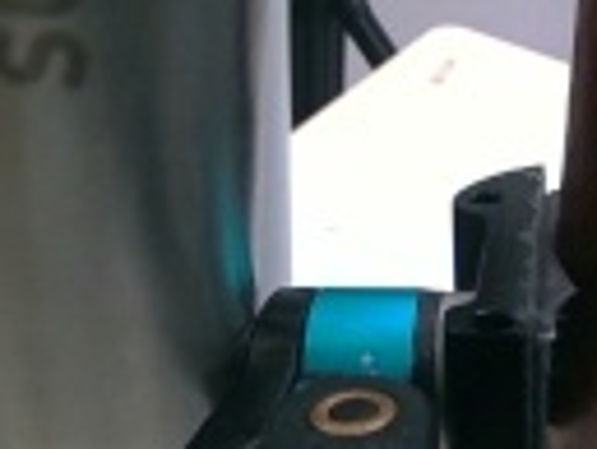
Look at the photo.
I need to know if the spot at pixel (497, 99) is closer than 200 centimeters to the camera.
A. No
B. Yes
B. Yes

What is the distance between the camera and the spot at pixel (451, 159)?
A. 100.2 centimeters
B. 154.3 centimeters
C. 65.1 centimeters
C. 65.1 centimeters

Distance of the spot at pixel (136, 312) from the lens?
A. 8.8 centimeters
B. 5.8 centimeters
A. 8.8 centimeters

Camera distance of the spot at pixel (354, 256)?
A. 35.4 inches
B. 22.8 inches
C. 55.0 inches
B. 22.8 inches

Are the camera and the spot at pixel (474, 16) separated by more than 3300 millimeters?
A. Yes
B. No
B. No

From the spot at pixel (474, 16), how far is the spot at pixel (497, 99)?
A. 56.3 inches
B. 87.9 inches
A. 56.3 inches

